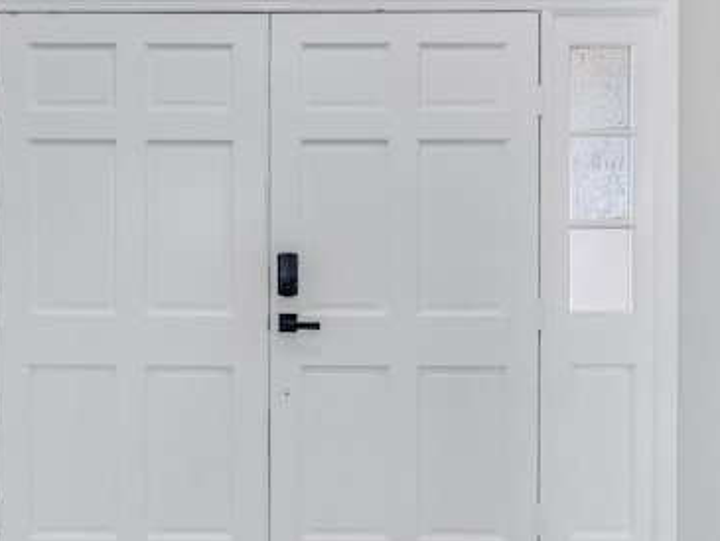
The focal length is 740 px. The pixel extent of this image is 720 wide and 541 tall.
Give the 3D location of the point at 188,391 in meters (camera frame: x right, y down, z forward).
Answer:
(-0.61, 0.43, 2.57)

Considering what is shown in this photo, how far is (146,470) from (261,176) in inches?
43.9

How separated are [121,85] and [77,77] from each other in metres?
0.16

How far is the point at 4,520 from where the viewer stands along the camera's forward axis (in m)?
2.49

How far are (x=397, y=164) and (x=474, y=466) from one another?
3.58ft

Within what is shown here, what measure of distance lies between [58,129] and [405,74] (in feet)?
4.04

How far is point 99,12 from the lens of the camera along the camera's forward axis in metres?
2.46

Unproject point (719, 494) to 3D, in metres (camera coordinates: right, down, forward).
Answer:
(1.23, 0.78, 2.79)

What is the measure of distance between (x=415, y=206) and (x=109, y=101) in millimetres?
1138

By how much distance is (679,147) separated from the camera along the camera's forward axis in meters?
2.71

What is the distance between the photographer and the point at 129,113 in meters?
2.49

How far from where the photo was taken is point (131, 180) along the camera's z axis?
8.20 feet

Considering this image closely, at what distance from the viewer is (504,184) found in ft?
8.70

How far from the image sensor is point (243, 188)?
8.35 ft

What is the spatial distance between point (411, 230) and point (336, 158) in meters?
0.36

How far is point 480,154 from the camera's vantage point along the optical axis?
2642 mm

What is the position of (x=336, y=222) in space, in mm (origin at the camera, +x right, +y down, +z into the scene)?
(-88, -171, 2596)

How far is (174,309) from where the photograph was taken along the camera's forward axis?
2545 millimetres
